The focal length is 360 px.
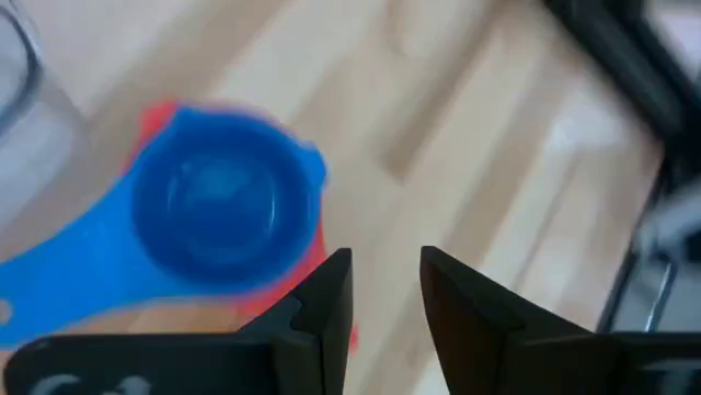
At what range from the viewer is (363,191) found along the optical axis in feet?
0.774

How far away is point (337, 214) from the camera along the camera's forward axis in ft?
0.750

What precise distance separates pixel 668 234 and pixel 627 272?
0.159 feet

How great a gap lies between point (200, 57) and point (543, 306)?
30.8 centimetres

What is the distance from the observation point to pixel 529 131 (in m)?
0.293

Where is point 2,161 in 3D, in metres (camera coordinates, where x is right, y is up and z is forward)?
(-0.168, 0.019, 0.168)

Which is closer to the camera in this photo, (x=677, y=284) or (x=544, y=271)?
(x=544, y=271)

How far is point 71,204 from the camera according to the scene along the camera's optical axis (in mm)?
177

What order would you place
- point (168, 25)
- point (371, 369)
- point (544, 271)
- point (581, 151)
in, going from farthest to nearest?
point (581, 151), point (544, 271), point (371, 369), point (168, 25)

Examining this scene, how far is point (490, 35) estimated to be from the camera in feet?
0.931

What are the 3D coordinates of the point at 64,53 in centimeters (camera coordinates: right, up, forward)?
(-14.8, 7.5, 17.9)

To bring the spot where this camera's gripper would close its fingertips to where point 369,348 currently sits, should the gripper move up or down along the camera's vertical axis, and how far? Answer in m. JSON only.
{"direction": "down", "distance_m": 0.077}

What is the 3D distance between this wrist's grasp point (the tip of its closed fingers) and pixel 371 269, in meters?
0.128

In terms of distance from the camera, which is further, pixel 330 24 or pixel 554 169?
pixel 554 169

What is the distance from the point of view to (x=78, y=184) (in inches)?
7.03

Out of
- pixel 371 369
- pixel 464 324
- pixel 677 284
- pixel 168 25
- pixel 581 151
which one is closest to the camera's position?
pixel 464 324

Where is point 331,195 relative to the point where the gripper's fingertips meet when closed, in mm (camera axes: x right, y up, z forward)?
(-25, 22, 118)

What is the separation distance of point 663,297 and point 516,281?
0.179 metres

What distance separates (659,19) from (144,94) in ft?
1.503

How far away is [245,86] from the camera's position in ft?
0.695

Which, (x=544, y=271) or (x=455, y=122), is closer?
(x=455, y=122)

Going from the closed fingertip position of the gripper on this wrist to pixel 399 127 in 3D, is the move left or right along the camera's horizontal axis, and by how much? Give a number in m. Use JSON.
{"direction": "right", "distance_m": 0.022}

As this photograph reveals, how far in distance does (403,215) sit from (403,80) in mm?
96

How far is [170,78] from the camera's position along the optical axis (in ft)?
0.646

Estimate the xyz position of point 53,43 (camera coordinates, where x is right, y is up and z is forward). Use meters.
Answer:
(-0.152, 0.080, 0.178)

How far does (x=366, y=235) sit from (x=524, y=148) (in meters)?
0.157

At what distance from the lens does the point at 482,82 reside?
278 mm
